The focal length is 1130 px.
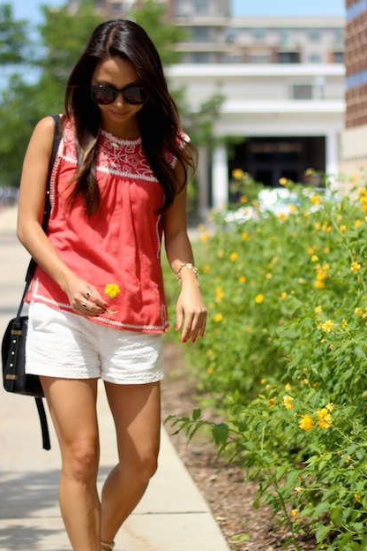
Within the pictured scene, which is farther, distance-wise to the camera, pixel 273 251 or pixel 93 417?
pixel 273 251

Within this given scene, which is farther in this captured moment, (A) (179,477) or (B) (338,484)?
(A) (179,477)

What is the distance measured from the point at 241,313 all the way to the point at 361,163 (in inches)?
94.5

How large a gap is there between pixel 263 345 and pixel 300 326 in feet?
7.00

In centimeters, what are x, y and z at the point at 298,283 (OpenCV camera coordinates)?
(56, 4, 551)

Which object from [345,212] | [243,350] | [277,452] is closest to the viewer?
[277,452]

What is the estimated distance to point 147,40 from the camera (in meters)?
3.72

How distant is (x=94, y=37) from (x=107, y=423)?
3.93 m

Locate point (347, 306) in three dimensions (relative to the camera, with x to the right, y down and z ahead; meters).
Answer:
(0.64, 0.12, 4.39)

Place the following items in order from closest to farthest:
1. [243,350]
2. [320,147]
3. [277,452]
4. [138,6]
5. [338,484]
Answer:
[338,484] < [277,452] < [243,350] < [138,6] < [320,147]

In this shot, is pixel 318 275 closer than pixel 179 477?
Yes

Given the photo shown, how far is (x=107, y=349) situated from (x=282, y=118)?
145 feet

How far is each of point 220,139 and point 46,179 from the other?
39.9 meters

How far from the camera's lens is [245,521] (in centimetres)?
508

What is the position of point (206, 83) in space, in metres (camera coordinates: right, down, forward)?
(1.10, -8.99, 52.74)

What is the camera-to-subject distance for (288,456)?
476 centimetres

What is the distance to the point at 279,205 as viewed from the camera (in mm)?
8217

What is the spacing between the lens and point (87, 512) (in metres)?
3.66

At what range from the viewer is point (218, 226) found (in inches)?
350

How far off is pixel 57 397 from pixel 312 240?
2657 mm

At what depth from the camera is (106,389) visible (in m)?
3.80

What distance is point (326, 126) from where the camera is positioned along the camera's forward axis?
4724 cm

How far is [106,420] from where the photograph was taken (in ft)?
24.0
